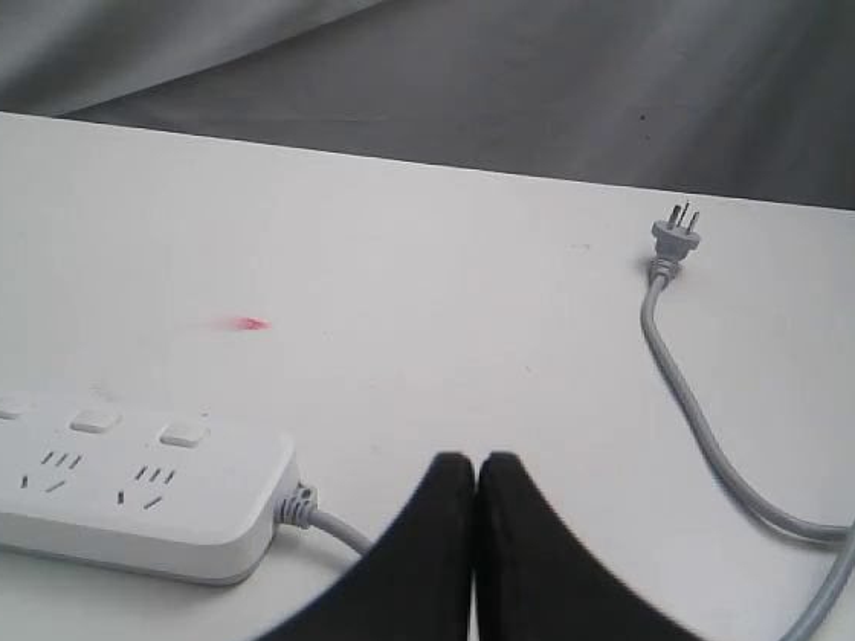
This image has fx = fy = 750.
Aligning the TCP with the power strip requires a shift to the left.
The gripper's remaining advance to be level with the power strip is 15.8 cm.
